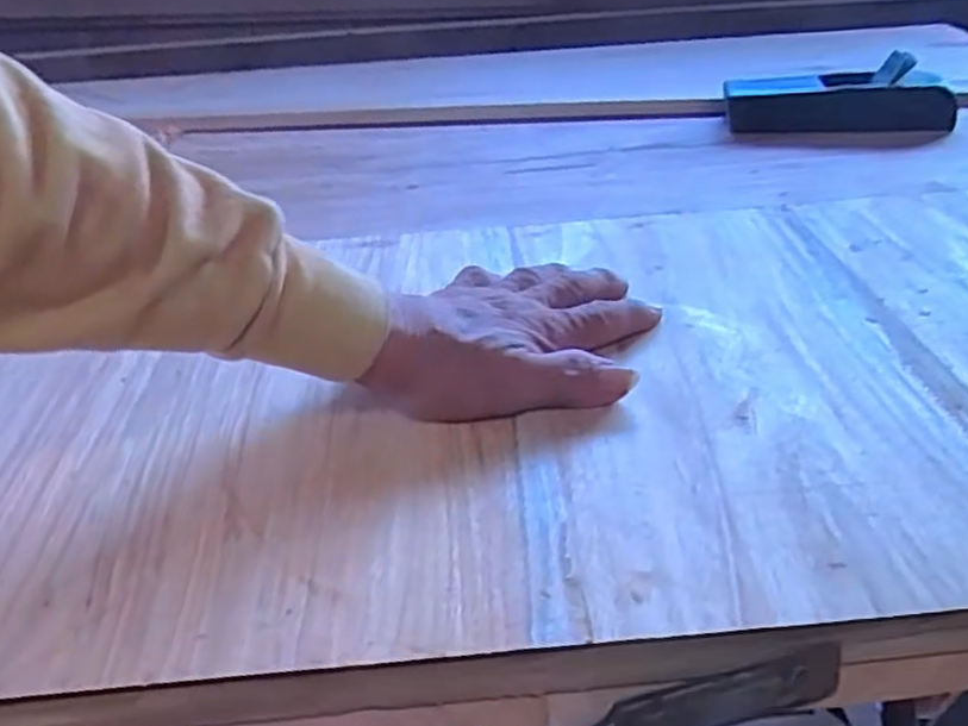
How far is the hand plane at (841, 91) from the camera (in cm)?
78.6
